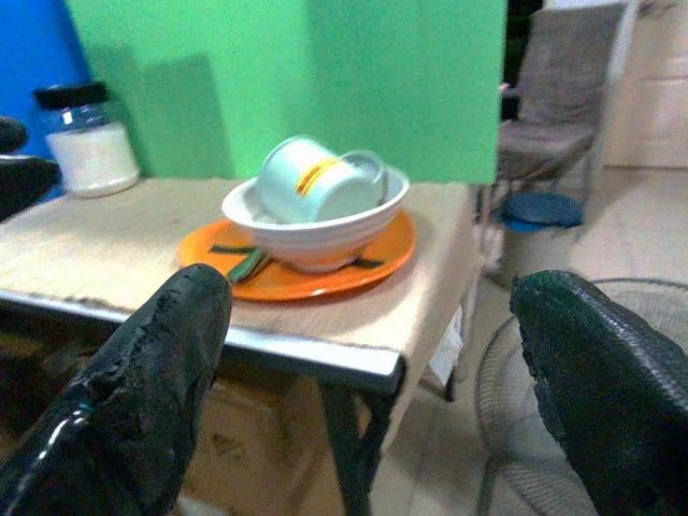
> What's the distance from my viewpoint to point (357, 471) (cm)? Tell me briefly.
The depth of point (357, 471) is 43 cm.
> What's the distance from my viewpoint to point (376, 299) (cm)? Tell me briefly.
The depth of point (376, 299) is 34 cm.
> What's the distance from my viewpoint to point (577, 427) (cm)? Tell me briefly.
The depth of point (577, 427) is 8 cm.
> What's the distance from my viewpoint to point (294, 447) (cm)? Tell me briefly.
The depth of point (294, 447) is 61 cm.
